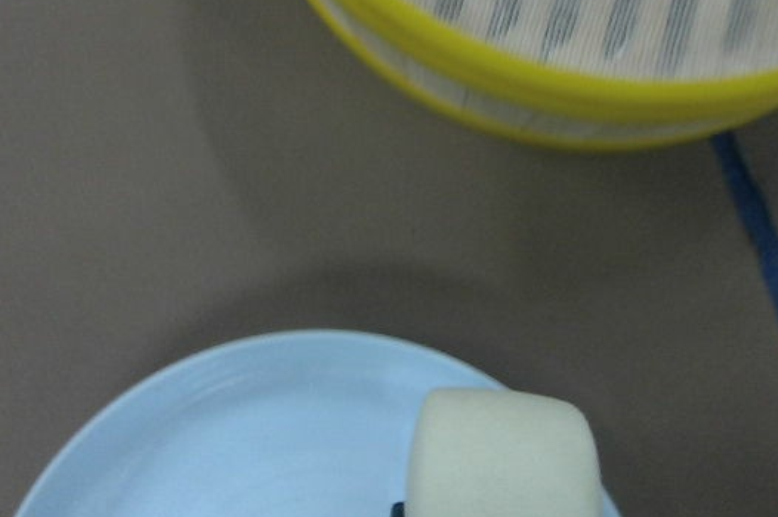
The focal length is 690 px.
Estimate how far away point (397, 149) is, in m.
0.224
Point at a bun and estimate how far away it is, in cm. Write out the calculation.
Position in the image: (506, 457)
Endpoints: (410, 456), (596, 456)
Apparent span = 596 - 410 = 186 px
True span ~ 3.1 cm
Distance = focal length * true span / apparent span = 690 * 3.1 / 186 = 11.5 cm
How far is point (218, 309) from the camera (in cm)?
21.9
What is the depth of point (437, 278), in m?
0.221
